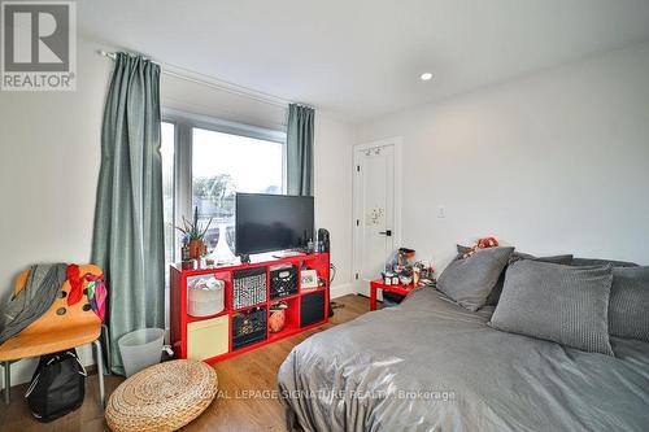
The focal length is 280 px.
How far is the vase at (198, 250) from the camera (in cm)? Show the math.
Opposite edges: (197, 239), (197, 259)
Real size ≈ 16.5 cm
Size in pixels = 259 - 239 = 20 px
Distance from the camera = focal length × real size / size in pixels = 280 × 16.5 / 20 = 231.0 cm
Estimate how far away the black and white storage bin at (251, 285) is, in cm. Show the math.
Opposite edges: (249, 268), (249, 307)
Real size ≈ 34.4 cm
Size in pixels = 307 - 268 = 39 px
Distance from the camera = focal length × real size / size in pixels = 280 × 34.4 / 39 = 247.0 cm
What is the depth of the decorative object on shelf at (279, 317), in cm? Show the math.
Opposite edges: (279, 302), (275, 333)
Real size ≈ 30.9 cm
Size in pixels = √((279 - 275)² + (333 - 302)²) = 31 px
Distance from the camera = focal length × real size / size in pixels = 280 × 30.9 / 31 = 279.1 cm
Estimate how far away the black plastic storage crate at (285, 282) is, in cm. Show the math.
Opposite edges: (284, 265), (284, 297)
Real size ≈ 31.3 cm
Size in pixels = 297 - 265 = 32 px
Distance from the camera = focal length × real size / size in pixels = 280 × 31.3 / 32 = 273.9 cm
